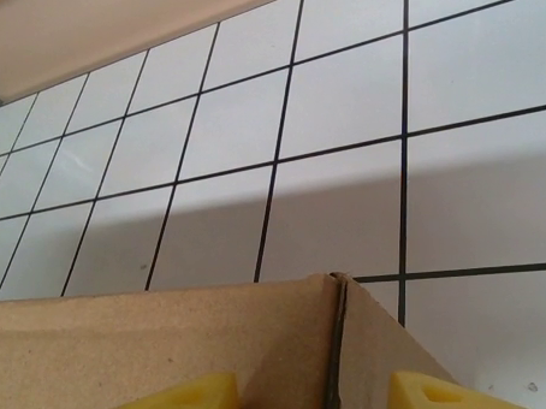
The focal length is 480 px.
Operator: If I'm looking through this camera, how far away is point (102,42) in inches? Reply in plain English.
Robot: 24.2 inches or so.
Operator: Is point (279,6) nearer than 40 inches to the camera or not? Yes or no?
Robot: Yes.
Operator: What's the distance from my viewpoint to point (435,345) in inches? Reply in plain English.
Robot: It's about 9.3 inches away.
Operator: Say which is more distant from the camera: point (493,98) or point (42,125). Reply in plain English.
Robot: Point (42,125), by depth.
